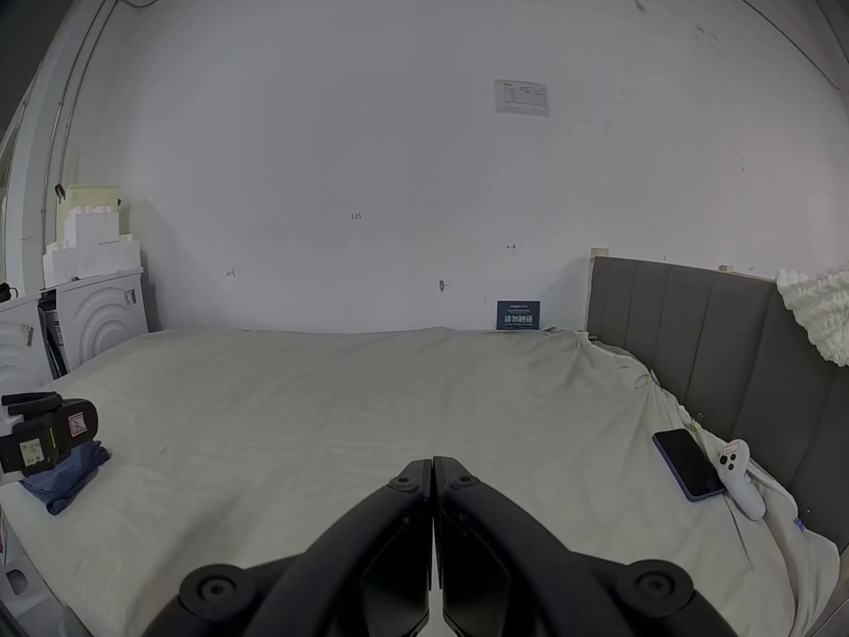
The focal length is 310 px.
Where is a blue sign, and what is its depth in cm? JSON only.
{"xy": [512, 313], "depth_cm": 121.9}
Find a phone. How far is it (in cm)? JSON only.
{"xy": [694, 476], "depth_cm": 33.4}
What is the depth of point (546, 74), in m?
0.956
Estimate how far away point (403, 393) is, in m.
0.671
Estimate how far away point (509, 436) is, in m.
0.507
